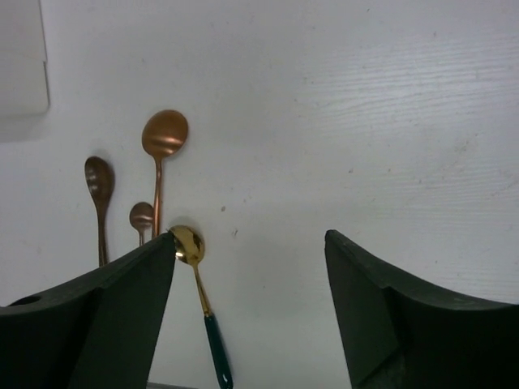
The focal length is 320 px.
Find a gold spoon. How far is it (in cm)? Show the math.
Location: (141, 214)
Opposite edges: (130, 224), (152, 224)
Size in pixels = 152 - 130 = 22 px
Actual size ≈ 2.4 cm
Depth = focal length × actual size / size in pixels = 320 × 2.4 / 22 = 34.9 cm
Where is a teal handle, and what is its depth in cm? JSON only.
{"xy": [220, 361], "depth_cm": 33.6}
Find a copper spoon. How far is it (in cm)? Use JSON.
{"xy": [165, 133], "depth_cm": 31.3}
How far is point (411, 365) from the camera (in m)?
0.065
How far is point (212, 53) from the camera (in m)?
0.305
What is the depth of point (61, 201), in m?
0.370
